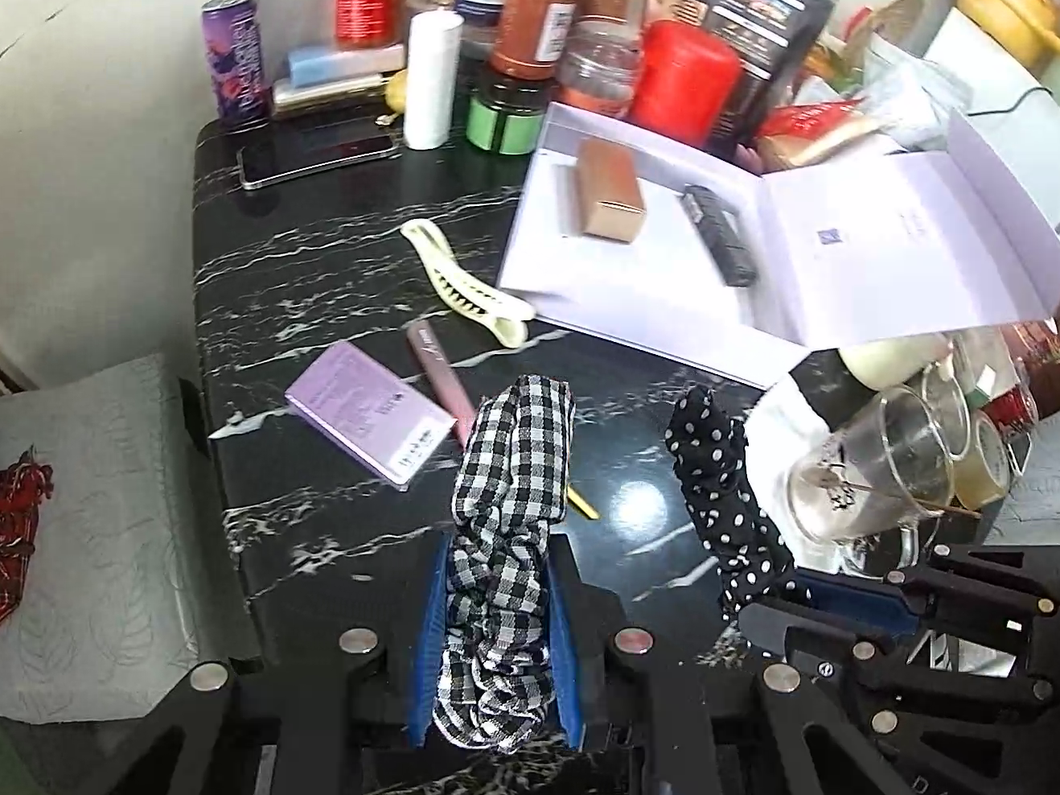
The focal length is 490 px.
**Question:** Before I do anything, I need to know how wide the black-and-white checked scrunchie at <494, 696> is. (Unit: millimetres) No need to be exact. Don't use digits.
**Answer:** twenty-one millimetres

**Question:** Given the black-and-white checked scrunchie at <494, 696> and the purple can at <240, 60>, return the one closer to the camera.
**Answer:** the black-and-white checked scrunchie

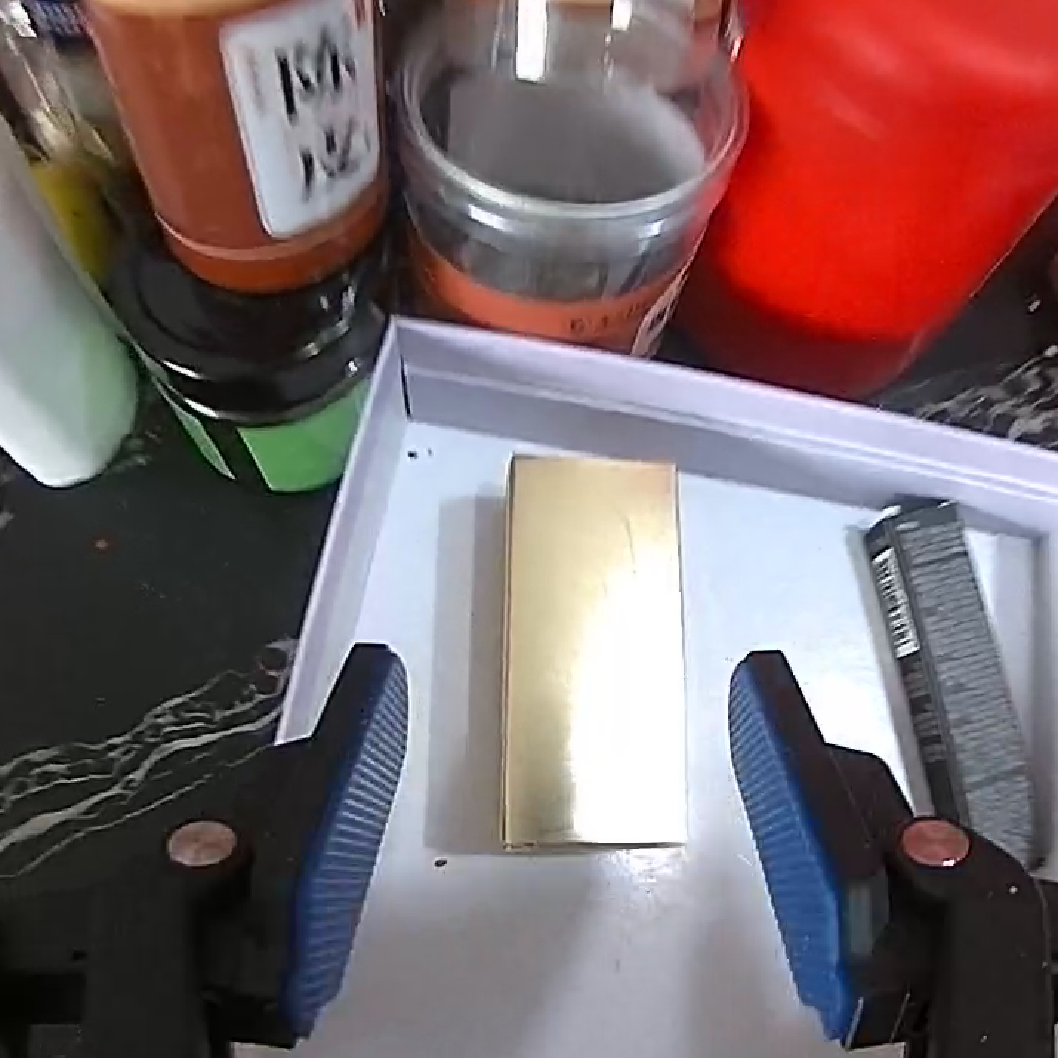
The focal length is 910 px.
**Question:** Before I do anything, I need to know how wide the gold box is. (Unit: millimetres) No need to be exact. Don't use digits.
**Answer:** forty-four millimetres

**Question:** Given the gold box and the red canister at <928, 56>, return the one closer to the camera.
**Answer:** the red canister

